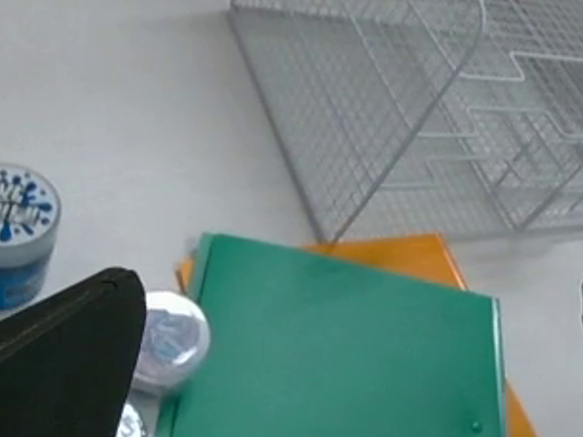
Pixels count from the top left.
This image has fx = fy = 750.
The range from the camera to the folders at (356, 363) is 54cm.
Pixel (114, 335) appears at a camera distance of 14cm.
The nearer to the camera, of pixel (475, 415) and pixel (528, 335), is pixel (475, 415).
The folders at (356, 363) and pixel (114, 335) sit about 41cm from each other.
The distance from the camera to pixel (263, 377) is 52cm.
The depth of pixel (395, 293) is 58cm.
